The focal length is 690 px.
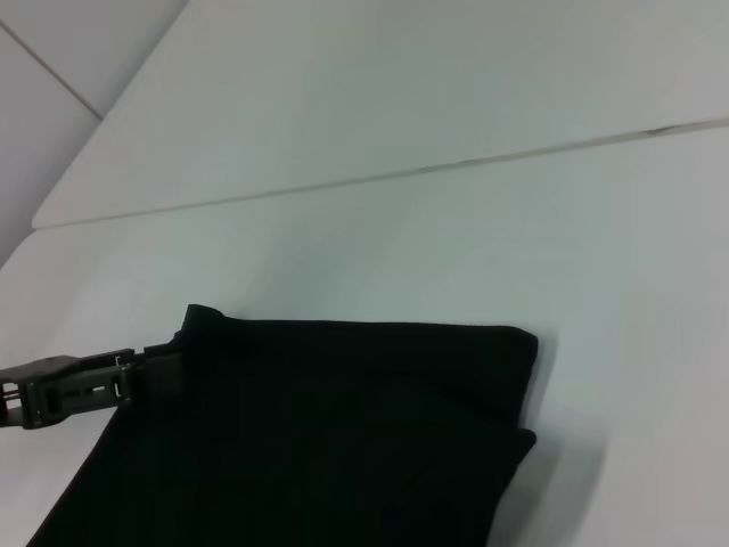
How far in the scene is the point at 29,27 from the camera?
2.789 ft

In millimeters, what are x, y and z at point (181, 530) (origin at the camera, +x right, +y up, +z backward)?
(-97, -130, -356)

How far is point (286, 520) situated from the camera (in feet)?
1.059

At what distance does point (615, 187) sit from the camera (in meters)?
0.350

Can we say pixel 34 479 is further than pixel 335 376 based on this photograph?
Yes

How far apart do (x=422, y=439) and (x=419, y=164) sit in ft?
0.682

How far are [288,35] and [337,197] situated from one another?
1.030 ft

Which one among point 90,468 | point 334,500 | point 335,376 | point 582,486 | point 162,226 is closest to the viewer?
point 582,486

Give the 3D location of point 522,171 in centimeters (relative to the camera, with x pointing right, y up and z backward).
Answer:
(8.6, 6.0, -39.6)

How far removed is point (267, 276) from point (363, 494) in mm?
206

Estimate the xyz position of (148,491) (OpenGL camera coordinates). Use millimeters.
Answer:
(-124, -120, -389)

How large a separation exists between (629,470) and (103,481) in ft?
1.002

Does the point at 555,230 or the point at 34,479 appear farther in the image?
the point at 34,479

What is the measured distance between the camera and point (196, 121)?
72.3 cm

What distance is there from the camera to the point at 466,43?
0.516 metres

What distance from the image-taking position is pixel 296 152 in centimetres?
56.0

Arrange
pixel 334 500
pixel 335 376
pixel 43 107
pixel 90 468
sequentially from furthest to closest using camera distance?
pixel 43 107 > pixel 90 468 > pixel 335 376 > pixel 334 500

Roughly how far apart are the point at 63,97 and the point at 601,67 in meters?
0.720

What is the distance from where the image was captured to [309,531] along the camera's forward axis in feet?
1.019

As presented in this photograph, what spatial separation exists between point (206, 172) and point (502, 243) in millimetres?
351

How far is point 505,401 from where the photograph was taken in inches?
11.81

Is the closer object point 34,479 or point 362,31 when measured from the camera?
point 34,479

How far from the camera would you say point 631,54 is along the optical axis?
40.6 centimetres
